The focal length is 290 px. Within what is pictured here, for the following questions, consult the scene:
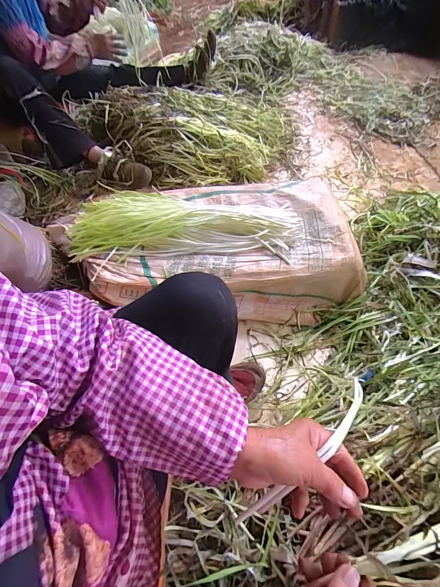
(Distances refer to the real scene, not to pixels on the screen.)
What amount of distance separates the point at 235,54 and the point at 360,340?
1599mm

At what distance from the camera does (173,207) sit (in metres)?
0.762

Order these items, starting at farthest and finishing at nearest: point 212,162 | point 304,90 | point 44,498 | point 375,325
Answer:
1. point 304,90
2. point 212,162
3. point 375,325
4. point 44,498

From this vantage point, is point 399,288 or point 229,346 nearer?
point 229,346

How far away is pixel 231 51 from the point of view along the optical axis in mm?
1534

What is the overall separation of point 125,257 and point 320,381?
21.92 inches

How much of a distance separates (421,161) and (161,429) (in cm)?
144.0

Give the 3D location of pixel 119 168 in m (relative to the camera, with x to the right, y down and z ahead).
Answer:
(-0.362, -0.449, 1.057)

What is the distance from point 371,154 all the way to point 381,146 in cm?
7.8

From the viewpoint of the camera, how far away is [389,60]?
1.683 m

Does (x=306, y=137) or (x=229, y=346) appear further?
(x=306, y=137)

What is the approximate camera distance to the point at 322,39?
1.741m

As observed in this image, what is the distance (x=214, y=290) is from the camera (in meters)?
0.341

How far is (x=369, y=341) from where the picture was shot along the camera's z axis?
2.360 ft

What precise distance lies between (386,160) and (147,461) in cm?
136.4

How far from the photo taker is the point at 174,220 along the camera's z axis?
2.444 feet

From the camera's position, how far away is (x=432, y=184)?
1.117 metres

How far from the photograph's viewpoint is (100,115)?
3.661 feet

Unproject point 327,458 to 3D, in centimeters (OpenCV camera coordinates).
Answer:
(10.5, 16.2, 28.8)

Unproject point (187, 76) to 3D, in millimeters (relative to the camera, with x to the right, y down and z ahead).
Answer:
(-168, -1113, 1507)

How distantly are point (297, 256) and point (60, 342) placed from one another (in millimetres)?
590

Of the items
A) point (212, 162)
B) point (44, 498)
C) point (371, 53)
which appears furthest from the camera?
point (371, 53)

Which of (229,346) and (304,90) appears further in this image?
(304,90)
